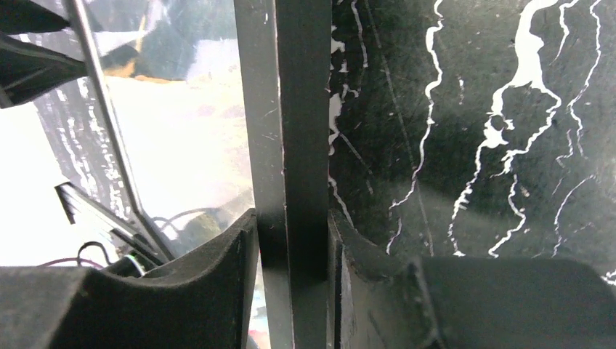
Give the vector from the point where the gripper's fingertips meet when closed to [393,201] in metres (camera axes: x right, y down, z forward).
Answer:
(0.058, -0.003, 0.038)

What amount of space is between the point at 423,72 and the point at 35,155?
0.732 m

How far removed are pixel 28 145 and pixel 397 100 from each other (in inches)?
27.95

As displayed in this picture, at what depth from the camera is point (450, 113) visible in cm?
15.0

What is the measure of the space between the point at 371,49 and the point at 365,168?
6.7 cm

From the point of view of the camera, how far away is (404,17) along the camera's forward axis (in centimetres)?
14.5

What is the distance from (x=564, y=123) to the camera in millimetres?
126

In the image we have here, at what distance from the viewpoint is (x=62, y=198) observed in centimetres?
66.1

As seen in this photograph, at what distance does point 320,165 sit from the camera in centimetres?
11.3

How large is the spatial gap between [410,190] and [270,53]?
11.5cm

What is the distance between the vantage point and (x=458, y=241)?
172mm

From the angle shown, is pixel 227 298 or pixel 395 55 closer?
pixel 227 298

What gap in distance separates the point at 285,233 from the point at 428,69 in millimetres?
102

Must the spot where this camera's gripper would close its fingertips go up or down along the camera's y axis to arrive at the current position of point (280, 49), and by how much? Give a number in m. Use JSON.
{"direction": "up", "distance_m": 0.057}

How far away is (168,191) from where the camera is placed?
34.7 centimetres

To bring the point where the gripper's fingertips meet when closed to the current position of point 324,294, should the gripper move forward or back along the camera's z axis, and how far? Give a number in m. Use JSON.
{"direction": "back", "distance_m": 0.019}

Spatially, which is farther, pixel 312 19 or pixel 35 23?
pixel 35 23

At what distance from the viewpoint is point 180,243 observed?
0.387m

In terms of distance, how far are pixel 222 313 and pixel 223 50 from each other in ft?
0.570

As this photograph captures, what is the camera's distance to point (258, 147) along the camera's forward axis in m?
0.115

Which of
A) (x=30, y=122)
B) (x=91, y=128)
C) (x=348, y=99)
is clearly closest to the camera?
(x=348, y=99)

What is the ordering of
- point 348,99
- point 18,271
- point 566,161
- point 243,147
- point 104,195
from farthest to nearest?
point 104,195 > point 243,147 > point 348,99 > point 566,161 > point 18,271

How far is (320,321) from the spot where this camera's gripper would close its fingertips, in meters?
0.048

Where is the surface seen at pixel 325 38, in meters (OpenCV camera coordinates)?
(0.006, -0.045, 0.101)

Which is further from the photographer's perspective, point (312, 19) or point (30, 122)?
point (30, 122)

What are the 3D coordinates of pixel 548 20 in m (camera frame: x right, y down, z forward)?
(0.090, -0.059, 0.117)

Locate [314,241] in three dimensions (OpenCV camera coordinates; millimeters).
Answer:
(2, 25, 122)
